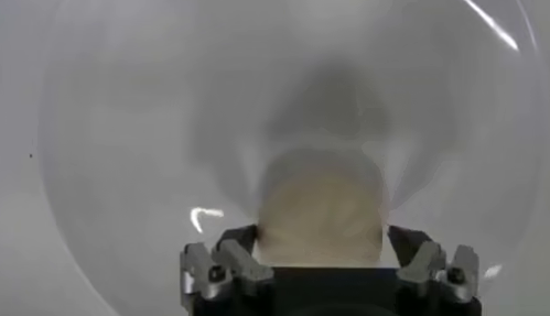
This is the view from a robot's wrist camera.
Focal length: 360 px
- the point at 305,10 depth: 23.0 centimeters
- camera depth of the point at 155,289: 24.6 centimeters
- the point at 212,102 depth (from camera): 23.9 centimeters
- d(the point at 219,64, the point at 228,192): 8.4 centimeters
- the point at 335,93 depth: 23.8 centimeters
- viewer distance to the point at 228,192: 24.7 centimeters
- the point at 373,117 observed depth: 23.9 centimeters
